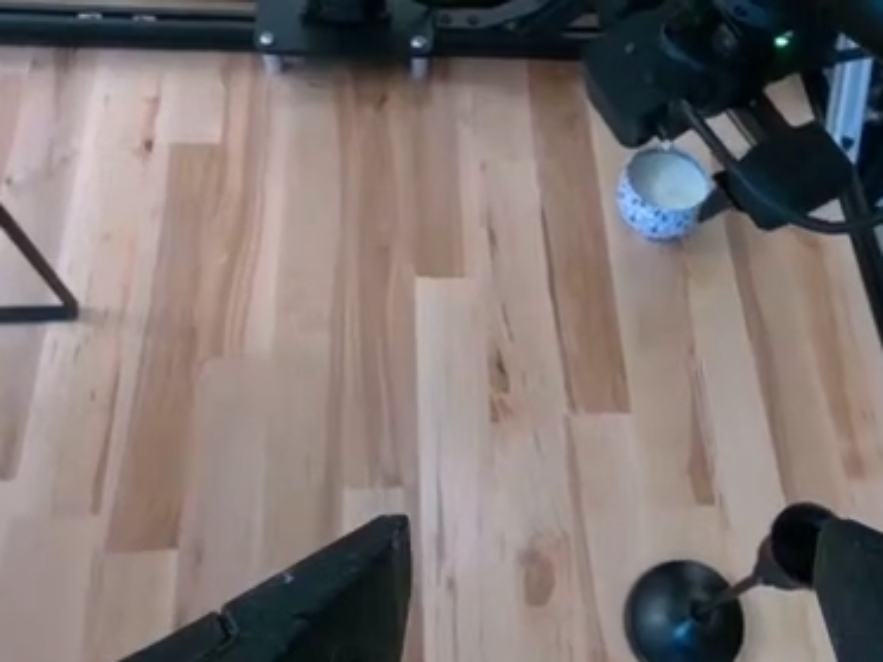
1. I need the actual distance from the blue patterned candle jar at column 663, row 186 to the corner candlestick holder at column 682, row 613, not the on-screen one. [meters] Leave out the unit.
0.290
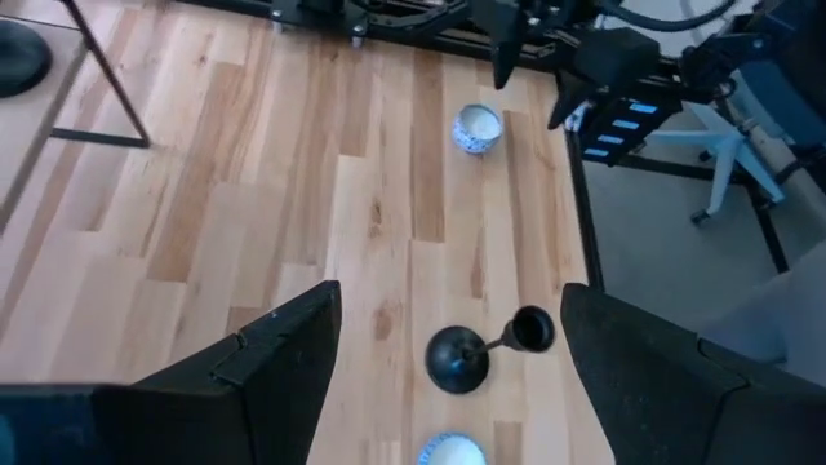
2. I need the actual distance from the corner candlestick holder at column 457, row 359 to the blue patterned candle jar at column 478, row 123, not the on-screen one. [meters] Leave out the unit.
0.299
